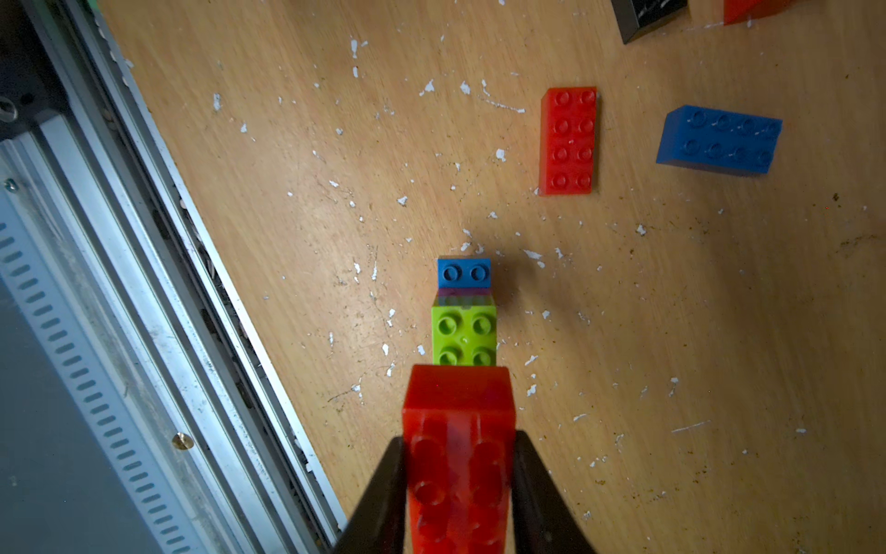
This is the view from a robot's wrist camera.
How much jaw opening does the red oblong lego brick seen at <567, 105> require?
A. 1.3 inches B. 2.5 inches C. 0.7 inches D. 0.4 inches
A
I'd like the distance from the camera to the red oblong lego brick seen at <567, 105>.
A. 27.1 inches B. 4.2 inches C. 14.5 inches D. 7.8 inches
D
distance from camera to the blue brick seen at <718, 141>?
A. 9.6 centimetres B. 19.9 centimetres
B
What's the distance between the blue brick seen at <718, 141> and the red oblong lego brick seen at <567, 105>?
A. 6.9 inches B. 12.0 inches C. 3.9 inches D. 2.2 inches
C
